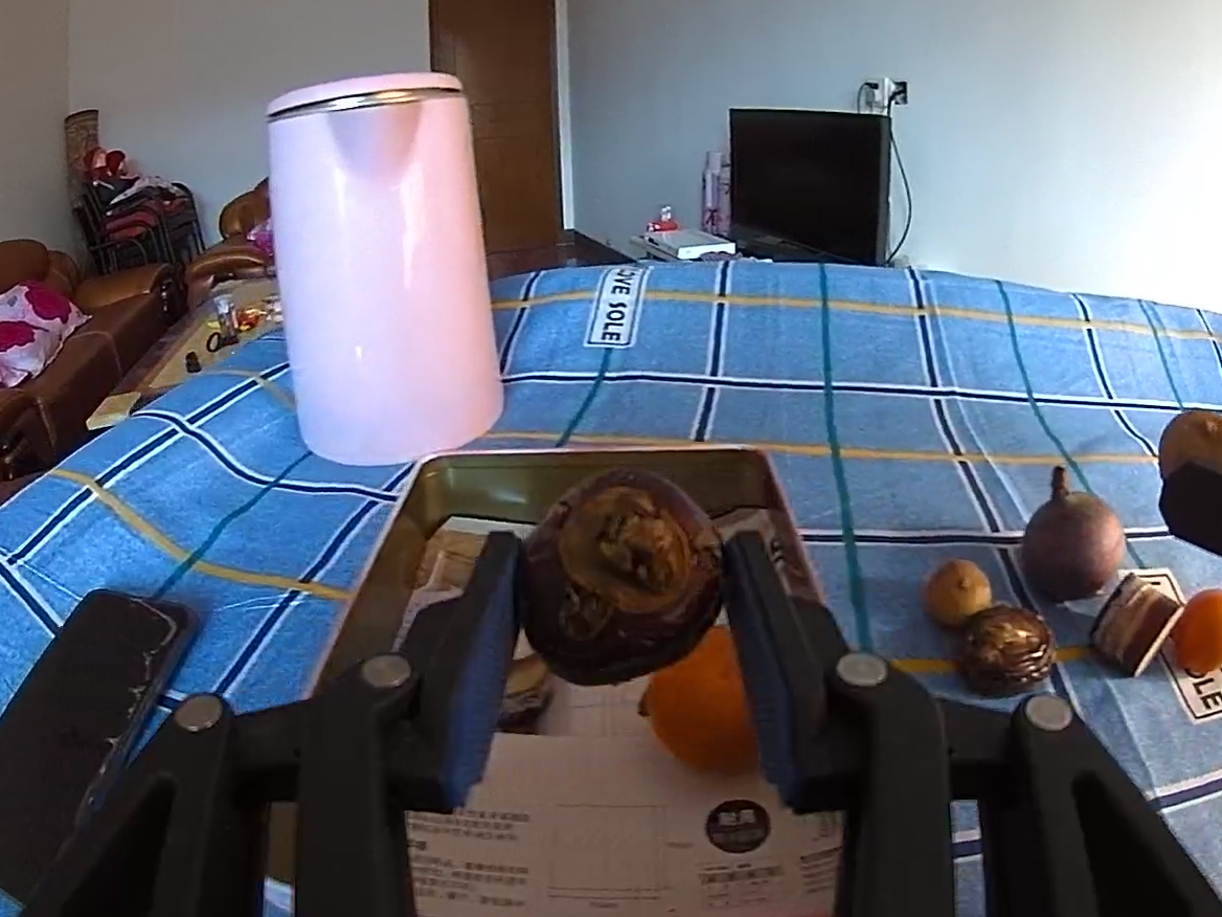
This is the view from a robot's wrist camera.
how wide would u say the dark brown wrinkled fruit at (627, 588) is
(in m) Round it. 0.04 m
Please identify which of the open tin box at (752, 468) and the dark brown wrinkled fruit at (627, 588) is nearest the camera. the dark brown wrinkled fruit
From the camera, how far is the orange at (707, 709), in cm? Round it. 16 cm
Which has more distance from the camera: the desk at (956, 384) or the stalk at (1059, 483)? the desk
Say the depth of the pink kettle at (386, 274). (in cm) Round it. 32 cm
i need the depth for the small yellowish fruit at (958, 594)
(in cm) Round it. 21 cm
